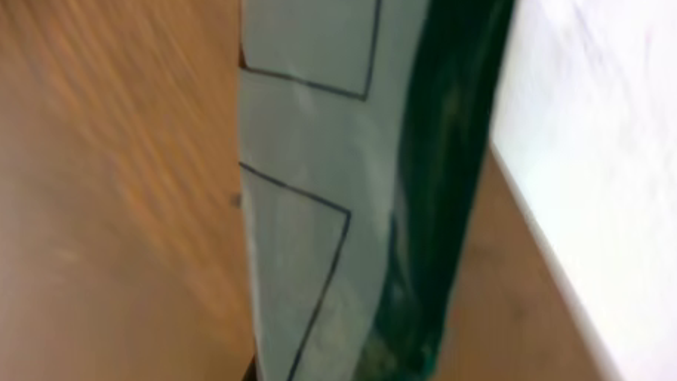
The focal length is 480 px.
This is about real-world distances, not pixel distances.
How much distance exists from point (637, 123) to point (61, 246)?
450 millimetres

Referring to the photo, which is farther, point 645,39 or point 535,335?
point 535,335

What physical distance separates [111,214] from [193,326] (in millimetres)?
112

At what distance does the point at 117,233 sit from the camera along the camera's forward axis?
355 millimetres

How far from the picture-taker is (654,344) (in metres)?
0.532

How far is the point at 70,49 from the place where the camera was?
339 mm

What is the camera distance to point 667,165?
0.399 metres

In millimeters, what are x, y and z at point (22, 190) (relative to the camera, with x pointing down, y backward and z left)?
(0, -323, 226)

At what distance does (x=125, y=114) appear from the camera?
0.359m

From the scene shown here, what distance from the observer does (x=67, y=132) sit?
1.110 feet

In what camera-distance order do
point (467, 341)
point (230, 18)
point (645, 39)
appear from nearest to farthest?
point (645, 39) < point (230, 18) < point (467, 341)

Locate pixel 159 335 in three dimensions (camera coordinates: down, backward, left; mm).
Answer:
(116, -370, 143)

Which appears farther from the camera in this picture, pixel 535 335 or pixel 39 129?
pixel 535 335

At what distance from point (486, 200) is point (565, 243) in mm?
91

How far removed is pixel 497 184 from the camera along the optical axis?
1.817 ft

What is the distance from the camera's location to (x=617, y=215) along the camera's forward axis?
46.3cm

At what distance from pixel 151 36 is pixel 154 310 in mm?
218

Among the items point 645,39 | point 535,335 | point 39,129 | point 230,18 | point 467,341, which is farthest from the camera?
point 535,335

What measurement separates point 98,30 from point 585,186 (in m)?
0.444

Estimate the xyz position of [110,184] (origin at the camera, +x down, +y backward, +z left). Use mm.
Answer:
(-4, -353, 175)

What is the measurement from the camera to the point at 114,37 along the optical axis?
13.98 inches

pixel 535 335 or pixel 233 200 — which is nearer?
pixel 233 200

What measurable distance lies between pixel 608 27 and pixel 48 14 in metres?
0.411
